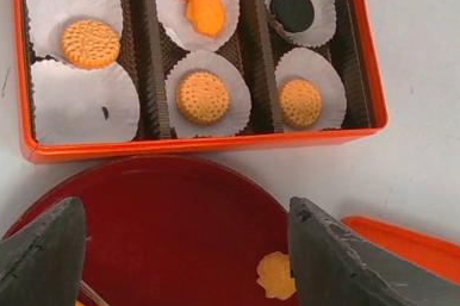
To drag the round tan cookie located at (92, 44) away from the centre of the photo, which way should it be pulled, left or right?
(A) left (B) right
A
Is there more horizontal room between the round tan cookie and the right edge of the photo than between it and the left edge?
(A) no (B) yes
B
